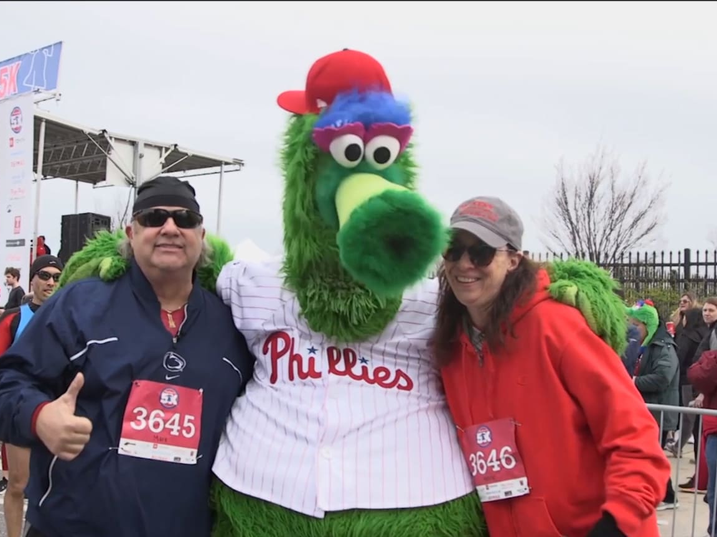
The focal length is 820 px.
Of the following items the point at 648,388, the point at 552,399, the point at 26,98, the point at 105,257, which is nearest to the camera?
the point at 552,399

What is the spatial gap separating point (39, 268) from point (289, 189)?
3.33 metres

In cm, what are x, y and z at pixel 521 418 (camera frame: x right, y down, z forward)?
(47, 43, 237)

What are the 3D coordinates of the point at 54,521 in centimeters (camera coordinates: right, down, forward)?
(-90, 75, 243)

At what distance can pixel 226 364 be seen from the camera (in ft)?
8.47

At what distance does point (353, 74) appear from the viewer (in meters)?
2.49

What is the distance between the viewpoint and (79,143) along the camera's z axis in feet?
52.2

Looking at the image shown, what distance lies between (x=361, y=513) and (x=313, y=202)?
91 cm

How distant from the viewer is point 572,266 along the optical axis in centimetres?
258

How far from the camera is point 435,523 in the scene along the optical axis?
92.1 inches

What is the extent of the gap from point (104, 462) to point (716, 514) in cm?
456

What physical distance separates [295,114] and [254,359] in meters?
0.80

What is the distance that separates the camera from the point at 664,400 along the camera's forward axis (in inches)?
285

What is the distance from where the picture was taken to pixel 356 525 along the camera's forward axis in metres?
2.27

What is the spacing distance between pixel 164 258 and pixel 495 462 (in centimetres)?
117

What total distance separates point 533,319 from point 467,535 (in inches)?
25.8

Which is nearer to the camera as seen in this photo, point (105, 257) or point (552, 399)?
point (552, 399)

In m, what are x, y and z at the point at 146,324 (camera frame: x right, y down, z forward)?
(-0.66, 0.17, 2.54)

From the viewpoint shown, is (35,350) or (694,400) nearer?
(35,350)

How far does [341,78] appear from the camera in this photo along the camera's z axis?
8.18 ft

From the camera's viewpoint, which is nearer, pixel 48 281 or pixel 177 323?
pixel 177 323

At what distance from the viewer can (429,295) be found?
8.54 feet

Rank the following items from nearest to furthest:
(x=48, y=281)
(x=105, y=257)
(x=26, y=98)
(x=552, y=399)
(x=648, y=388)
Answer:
(x=552, y=399) → (x=105, y=257) → (x=48, y=281) → (x=648, y=388) → (x=26, y=98)
